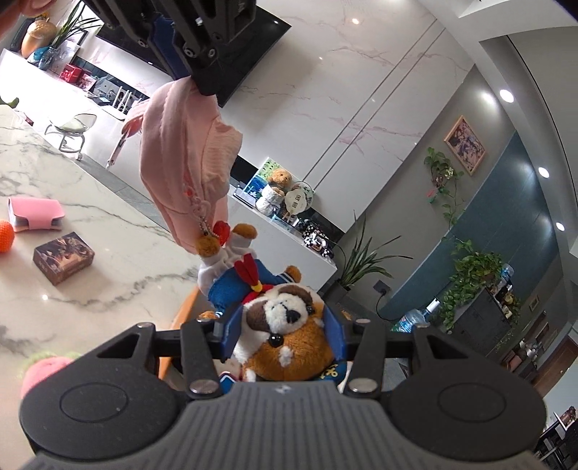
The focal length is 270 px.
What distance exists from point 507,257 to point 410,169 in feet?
5.580

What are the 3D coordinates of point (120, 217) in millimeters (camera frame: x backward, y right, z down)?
(-478, -334, -52)

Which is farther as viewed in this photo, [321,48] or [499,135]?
[499,135]

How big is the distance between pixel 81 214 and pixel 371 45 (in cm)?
191.8

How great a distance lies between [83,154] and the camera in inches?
50.75

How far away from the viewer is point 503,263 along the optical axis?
222.1 centimetres

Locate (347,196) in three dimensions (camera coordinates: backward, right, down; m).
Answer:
(-1.832, 0.435, -0.327)

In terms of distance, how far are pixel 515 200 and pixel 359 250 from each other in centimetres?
182.5

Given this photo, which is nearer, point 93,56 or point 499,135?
point 93,56

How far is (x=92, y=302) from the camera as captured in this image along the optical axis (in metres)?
0.288

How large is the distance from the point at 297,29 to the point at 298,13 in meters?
0.140

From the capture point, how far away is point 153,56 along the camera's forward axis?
1.249 meters

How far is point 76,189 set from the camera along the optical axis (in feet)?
1.412

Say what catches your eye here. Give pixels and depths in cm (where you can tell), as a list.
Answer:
- pink cloth (184,170)
- orange container (186,308): 26.3 cm
- plush dog toy (286,337): 12.8 cm
- marble table (90,288): 30.2 cm
- orange knitted ball (6,235)
- small patterned box (63,256): 27.4 cm

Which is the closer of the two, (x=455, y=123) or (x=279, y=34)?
(x=279, y=34)

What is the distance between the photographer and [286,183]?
1671mm

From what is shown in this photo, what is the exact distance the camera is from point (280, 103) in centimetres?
156.5

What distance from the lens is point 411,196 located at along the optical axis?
1892 millimetres
